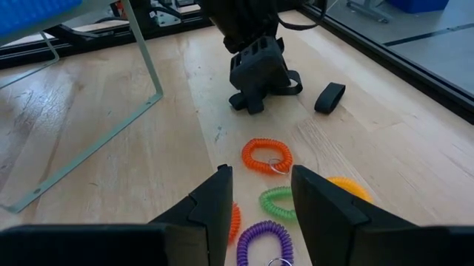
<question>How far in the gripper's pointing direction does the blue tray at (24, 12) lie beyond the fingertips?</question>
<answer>113 mm</answer>
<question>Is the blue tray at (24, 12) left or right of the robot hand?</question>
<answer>left</answer>
